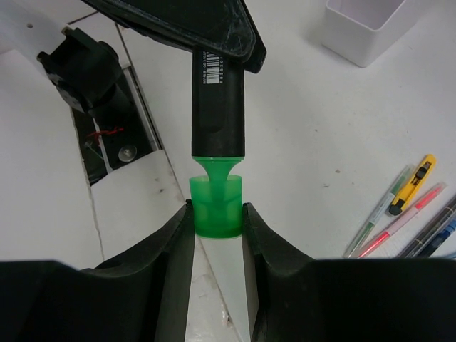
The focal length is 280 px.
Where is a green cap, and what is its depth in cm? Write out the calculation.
Position in the image: (216, 192)
Opposite edges: (215, 238), (216, 158)
Span in the image = sqrt((216 - 215)^2 + (238 - 158)^2) = 80 px
Actual span ≈ 3.8 cm
Depth = focal length * actual span / span in the image = 280 * 3.8 / 80 = 13.3 cm
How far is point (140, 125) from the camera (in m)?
0.464
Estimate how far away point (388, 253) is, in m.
0.330
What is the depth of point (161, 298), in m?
0.070
